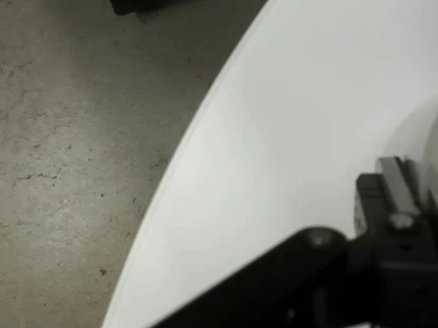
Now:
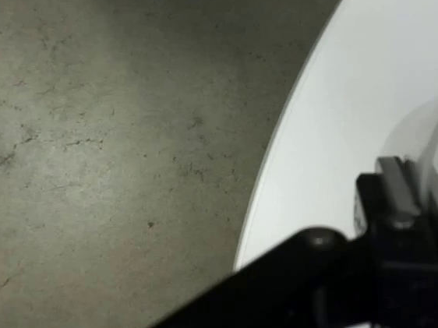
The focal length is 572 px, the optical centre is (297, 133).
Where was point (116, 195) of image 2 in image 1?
[67, 237]
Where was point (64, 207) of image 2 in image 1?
[8, 248]
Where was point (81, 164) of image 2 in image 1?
[30, 201]
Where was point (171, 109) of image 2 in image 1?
[134, 145]
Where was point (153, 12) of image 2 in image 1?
[121, 40]
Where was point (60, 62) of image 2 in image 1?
[16, 89]
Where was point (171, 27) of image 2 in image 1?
[140, 57]
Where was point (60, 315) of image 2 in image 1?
out of view
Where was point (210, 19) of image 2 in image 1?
[182, 51]
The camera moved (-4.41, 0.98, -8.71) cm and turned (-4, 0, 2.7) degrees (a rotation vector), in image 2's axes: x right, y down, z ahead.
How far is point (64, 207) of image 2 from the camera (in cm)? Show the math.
Match in image 1: (8, 248)
Lens distortion: small
Without the rotation = (8, 248) rotated by (4, 0, -2.7) degrees = (16, 220)
Disparity in x = 16 - 64 = -48 px
Pixels from centre = 16 - 297 = -281 px
Depth = (focal length · move right - pixels from centre · move ahead) / disparity = (572 · (-4.41) - (-281) · (-8.71)) / (-48) = (-2522.52 - 2447.51) / (-48) = -4970.03 / (-48) = 103.5 cm
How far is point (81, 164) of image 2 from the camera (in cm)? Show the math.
Match in image 1: (30, 201)
Lens distortion: small
Without the rotation = (30, 201) rotated by (4, 0, -2.7) degrees = (34, 173)
Disparity in x = 34 - 81 = -47 px
Pixels from centre = 34 - 297 = -263 px
Depth = (focal length · move right - pixels from centre · move ahead) / disparity = (572 · (-4.41) - (-263) · (-8.71)) / (-47) = (-2522.52 - 2290.73) / (-47) = -4813.25 / (-47) = 102.4 cm
